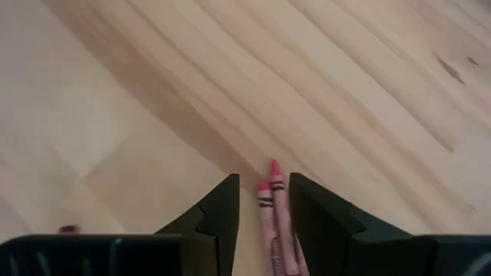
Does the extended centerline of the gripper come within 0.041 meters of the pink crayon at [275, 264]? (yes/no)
no

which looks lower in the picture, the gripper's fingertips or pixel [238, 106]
the gripper's fingertips

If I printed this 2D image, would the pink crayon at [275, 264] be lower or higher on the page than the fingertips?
lower

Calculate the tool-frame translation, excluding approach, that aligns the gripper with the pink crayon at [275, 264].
right by 0.010 meters, then down by 0.078 meters

